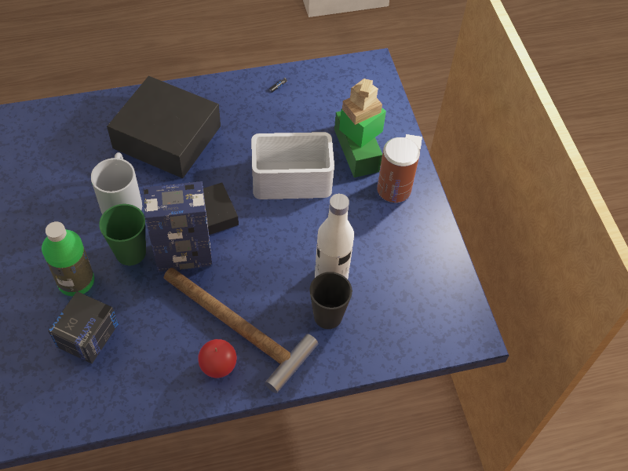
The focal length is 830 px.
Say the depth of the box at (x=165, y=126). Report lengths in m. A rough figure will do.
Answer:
~1.6 metres
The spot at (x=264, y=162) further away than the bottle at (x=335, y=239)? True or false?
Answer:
true
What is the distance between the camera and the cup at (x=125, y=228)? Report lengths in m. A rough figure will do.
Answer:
~1.5 metres
